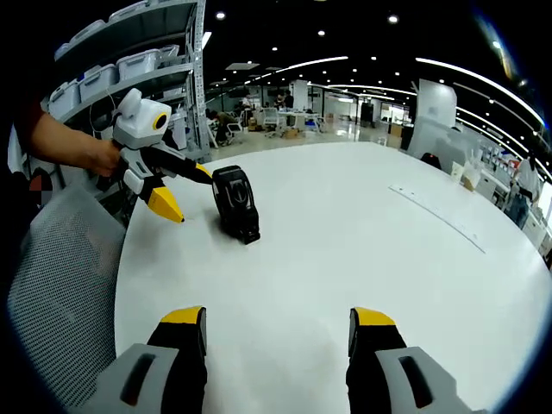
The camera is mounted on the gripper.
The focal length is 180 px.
<question>The point at (152, 331) or the point at (291, 102): which one is farther away from the camera?</question>
<answer>The point at (291, 102), by depth.</answer>
<question>How far does the point at (323, 134) lie from the point of view of this shot?</question>
<answer>That's 4.21 m.</answer>
<question>Estimate the distance that separates the point at (152, 331) and the point at (233, 73).</question>
<answer>About 6.12 m.</answer>
<question>Please identify which of the point at (233, 73) and the point at (236, 370) is nearest the camera.</question>
<answer>Closer: the point at (236, 370)</answer>
<question>So how far away from us is the point at (434, 213) in this picture?</question>
<answer>Close to 0.30 m.</answer>
<question>Estimate the camera's range to the point at (358, 119).</question>
<answer>4.60 m or so.</answer>
<question>The point at (236, 370) and the point at (434, 213): distance?</question>
<answer>Estimated: 0.45 m.</answer>
<question>What is the direct line distance between the point at (323, 134) and the point at (358, 119)?</question>
<answer>Around 1.62 m.</answer>
